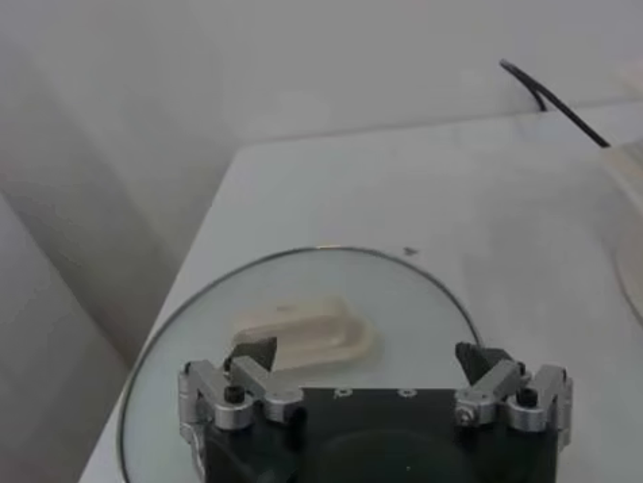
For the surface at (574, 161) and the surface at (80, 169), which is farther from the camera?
surface at (80, 169)
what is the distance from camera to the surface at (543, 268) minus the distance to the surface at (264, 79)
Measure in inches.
-9.1
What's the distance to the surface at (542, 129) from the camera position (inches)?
23.2
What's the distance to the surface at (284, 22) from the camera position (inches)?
22.8
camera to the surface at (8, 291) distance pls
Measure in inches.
23.5
